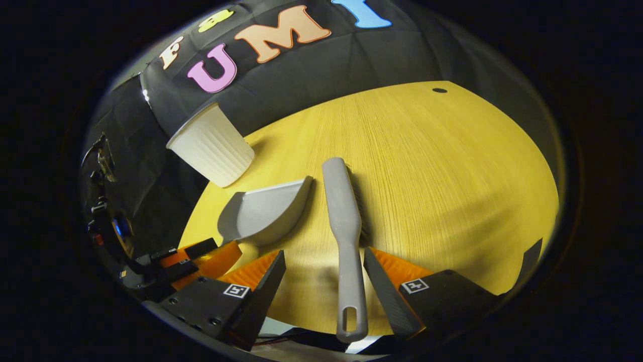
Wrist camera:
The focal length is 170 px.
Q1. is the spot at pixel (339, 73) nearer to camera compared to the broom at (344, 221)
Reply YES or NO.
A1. NO

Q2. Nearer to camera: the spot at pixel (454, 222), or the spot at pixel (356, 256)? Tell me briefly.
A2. It looks like the spot at pixel (356, 256) is nearer.

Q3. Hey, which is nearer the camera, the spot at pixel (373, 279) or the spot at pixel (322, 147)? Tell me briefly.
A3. The spot at pixel (373, 279) is the nearer one.

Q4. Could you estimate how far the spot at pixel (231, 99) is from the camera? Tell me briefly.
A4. Estimated at 64.5 cm.

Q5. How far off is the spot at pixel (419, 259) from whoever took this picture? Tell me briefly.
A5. Close to 15.6 cm.

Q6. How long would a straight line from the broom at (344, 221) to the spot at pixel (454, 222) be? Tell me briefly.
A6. The distance is about 16.3 cm.

